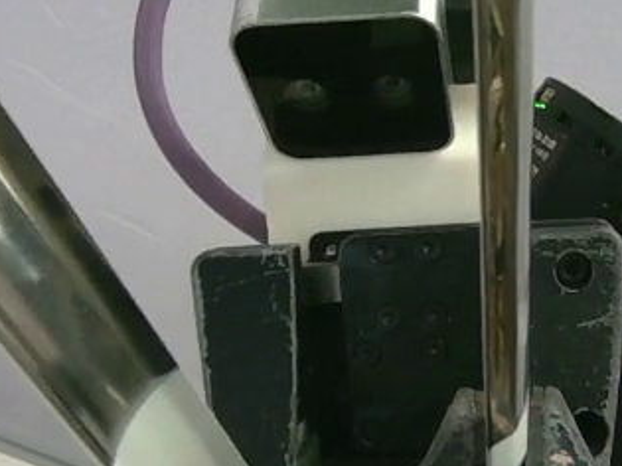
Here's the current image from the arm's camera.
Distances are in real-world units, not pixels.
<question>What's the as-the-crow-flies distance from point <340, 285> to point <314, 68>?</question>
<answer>Roughly 4.6 centimetres.</answer>
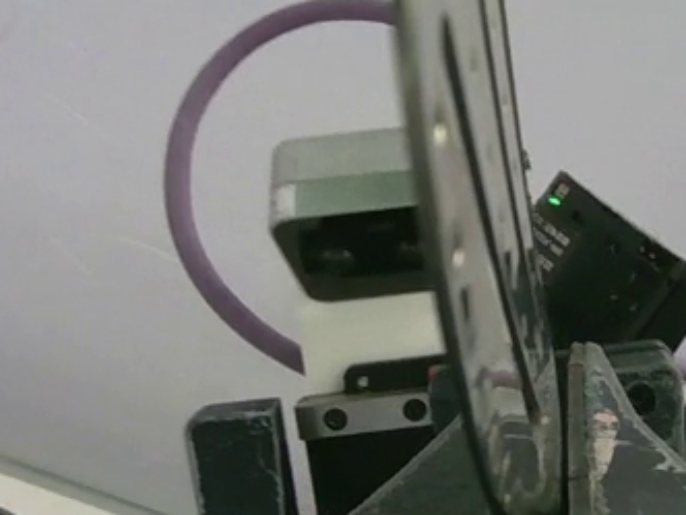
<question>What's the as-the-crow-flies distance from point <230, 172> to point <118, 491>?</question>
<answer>Roughly 28.8 centimetres.</answer>
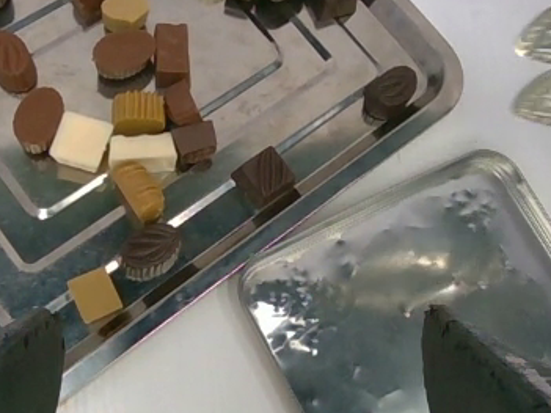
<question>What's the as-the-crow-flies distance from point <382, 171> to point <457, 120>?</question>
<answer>Roughly 6.2 centimetres.</answer>
